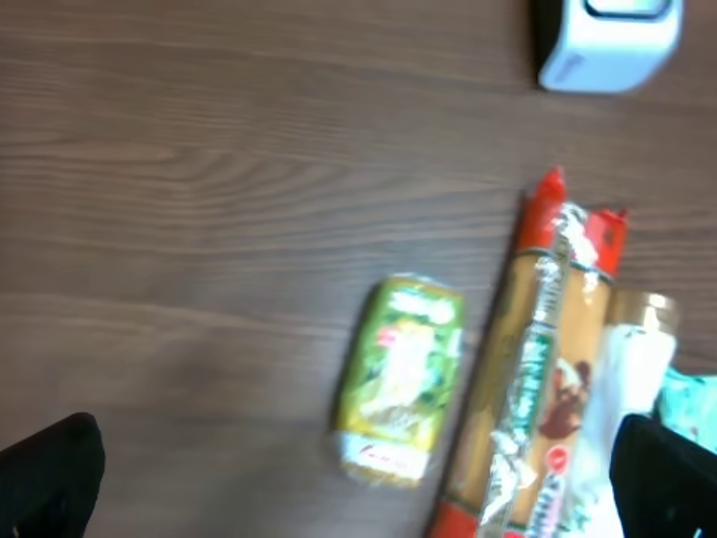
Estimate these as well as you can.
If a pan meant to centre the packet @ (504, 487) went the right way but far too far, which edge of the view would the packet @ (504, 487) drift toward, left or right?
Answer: left
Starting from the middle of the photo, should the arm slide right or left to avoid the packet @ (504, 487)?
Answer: left
